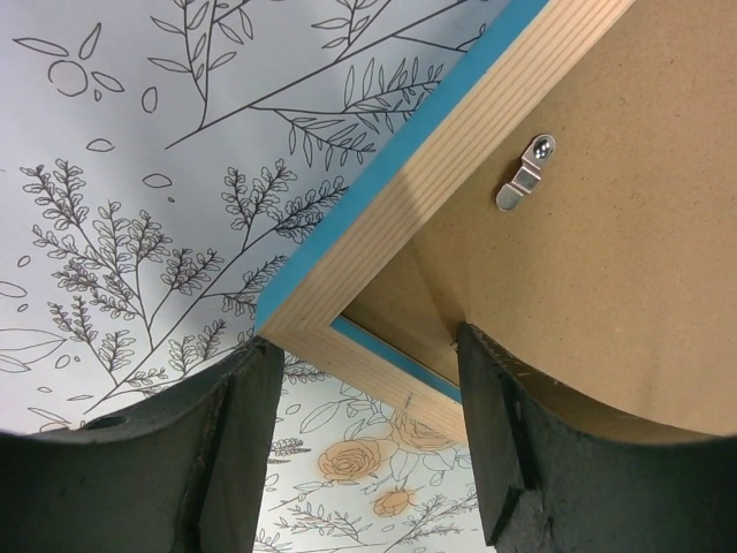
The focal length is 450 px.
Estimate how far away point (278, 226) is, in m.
0.13
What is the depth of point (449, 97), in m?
0.11
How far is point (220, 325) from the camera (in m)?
0.15
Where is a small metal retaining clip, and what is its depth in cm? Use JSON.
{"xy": [541, 149], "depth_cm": 12.1}
